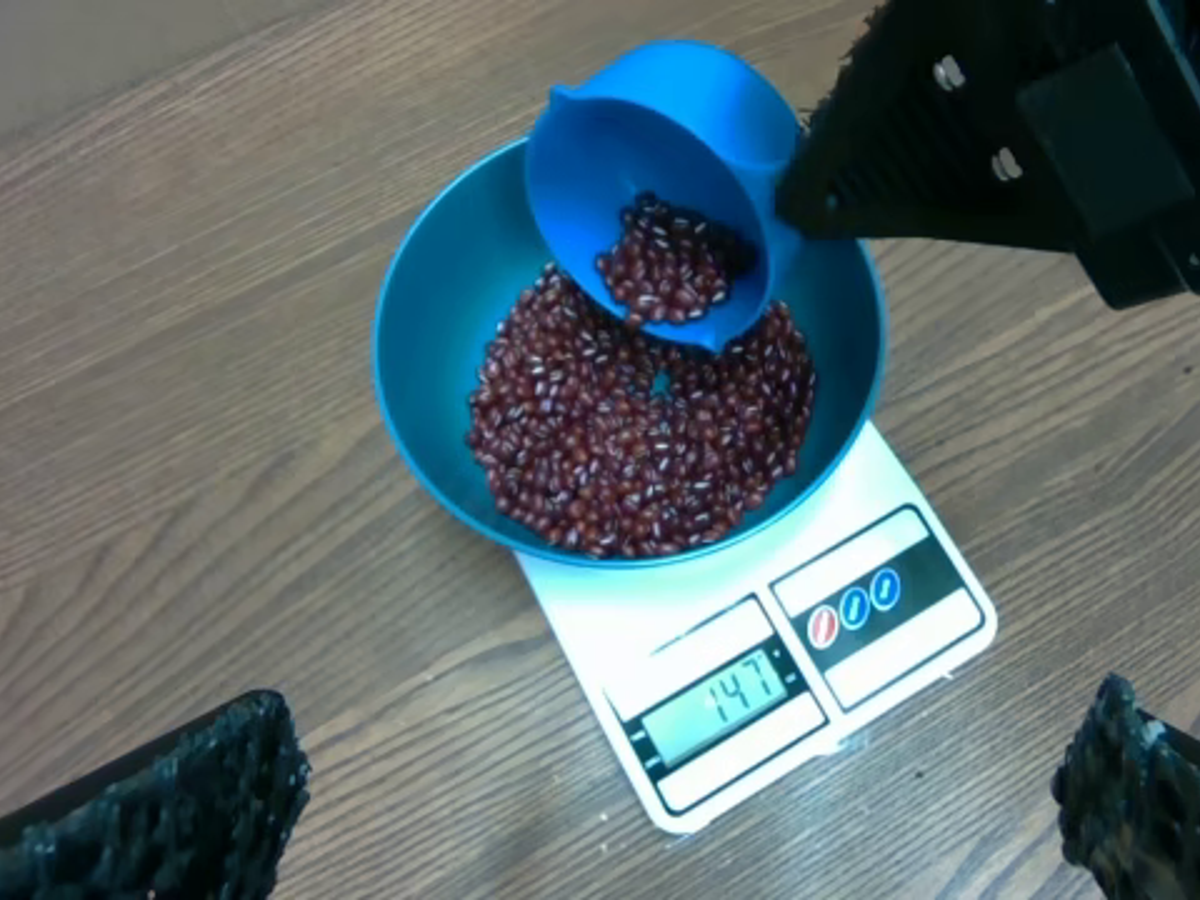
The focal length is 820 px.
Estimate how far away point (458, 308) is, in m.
0.306
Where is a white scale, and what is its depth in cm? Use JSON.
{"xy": [748, 648], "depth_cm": 30.8}
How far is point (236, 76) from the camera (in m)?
0.444
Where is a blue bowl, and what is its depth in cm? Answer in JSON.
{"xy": [471, 258], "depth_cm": 30.4}
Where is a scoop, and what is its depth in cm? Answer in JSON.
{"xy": [626, 141], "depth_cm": 24.6}
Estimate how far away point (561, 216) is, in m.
0.260
